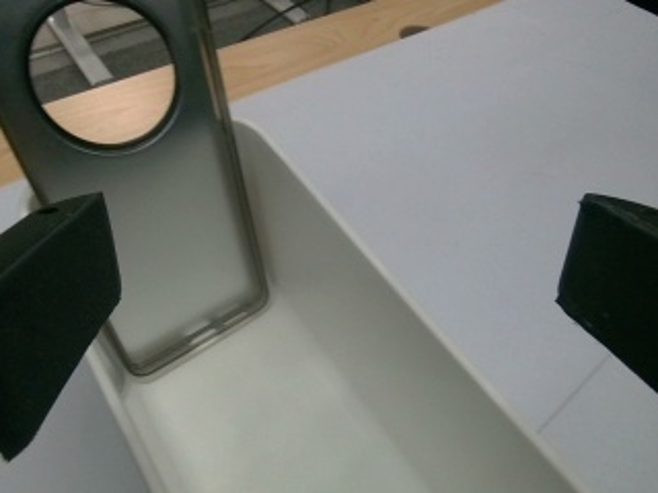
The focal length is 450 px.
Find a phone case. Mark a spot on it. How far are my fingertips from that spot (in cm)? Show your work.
Where the fingertips would meet: at (330, 227), depth ≈ 10.8 cm
Phone case: at (173, 206), depth ≈ 19.2 cm
Forward = object depth − fingertip depth = 19.2 − 10.8 = 8.4 cm
Right of the fingertips ≈ -6.4 cm
Down from the fingertips ≈ -1.3 cm
Straight-line distance = √(forward² + right² + down²) = √(8.4² + (-6.4)² + (-1.3)²) = 10.6 cm
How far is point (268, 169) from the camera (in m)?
0.195
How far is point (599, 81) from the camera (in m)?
0.417
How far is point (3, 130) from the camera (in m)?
0.143
